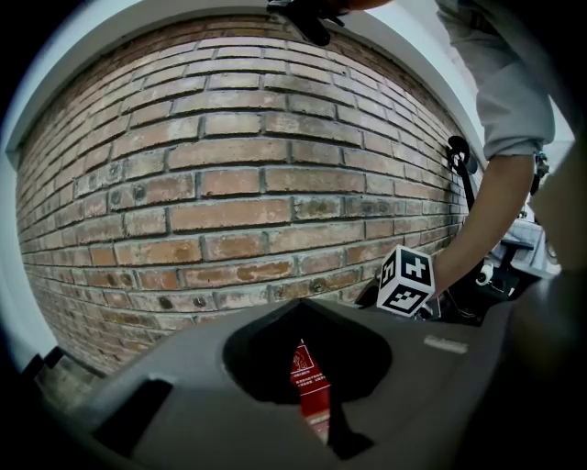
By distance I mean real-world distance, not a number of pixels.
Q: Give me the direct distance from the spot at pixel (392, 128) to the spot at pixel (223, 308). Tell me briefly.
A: Approximately 26.4 in.
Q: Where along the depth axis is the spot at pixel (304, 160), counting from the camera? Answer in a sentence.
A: The spot at pixel (304, 160) sits about 10.3 in away.
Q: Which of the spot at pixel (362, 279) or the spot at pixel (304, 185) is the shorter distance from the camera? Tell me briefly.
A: Should be the spot at pixel (304, 185).
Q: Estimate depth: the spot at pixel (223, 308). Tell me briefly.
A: 10.2 in or so.
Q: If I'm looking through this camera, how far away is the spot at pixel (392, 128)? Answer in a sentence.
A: It's 12.3 in away.
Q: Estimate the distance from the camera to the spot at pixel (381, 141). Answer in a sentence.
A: It's roughly 12.1 in from the lens.
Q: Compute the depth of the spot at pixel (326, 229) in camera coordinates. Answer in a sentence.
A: I'd say 11.7 in.
